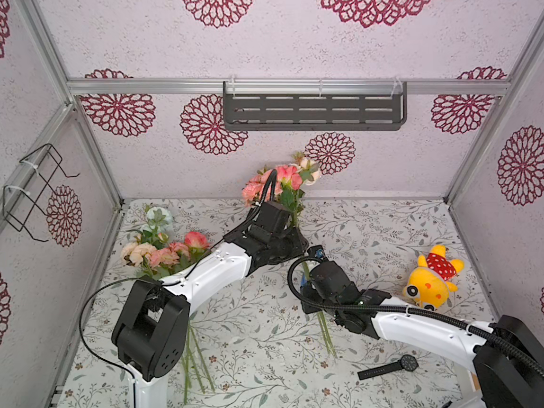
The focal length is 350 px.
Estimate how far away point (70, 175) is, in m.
0.896
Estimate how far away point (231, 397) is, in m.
0.831
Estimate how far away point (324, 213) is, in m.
1.205
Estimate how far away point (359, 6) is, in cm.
81.9
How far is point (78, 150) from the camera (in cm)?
104.9
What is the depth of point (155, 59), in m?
0.903
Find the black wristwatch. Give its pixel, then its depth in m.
(408, 362), 0.873 m
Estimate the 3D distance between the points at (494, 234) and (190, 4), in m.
1.055
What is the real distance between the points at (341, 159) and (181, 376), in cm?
81.1
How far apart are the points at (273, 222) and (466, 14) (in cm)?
68.2
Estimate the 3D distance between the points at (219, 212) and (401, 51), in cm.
71.0
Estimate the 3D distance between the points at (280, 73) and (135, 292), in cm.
70.0
